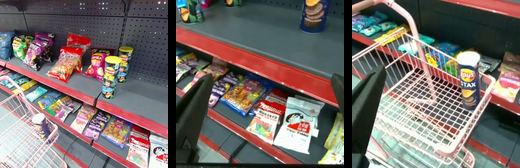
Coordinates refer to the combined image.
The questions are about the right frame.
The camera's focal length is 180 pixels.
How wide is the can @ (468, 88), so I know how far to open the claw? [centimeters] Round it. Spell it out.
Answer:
six centimetres
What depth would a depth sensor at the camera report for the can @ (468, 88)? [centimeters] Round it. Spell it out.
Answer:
fifty-five centimetres
